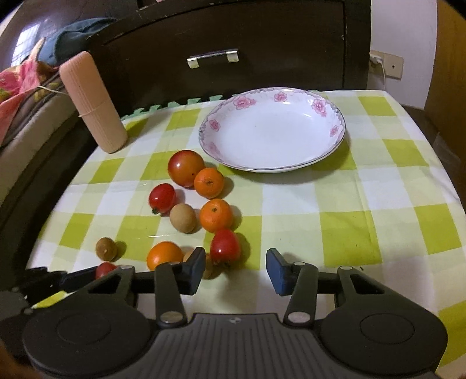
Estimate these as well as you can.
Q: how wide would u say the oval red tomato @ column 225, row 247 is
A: Somewhere near 25 mm.
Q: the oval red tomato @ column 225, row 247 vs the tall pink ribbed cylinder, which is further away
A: That would be the tall pink ribbed cylinder.
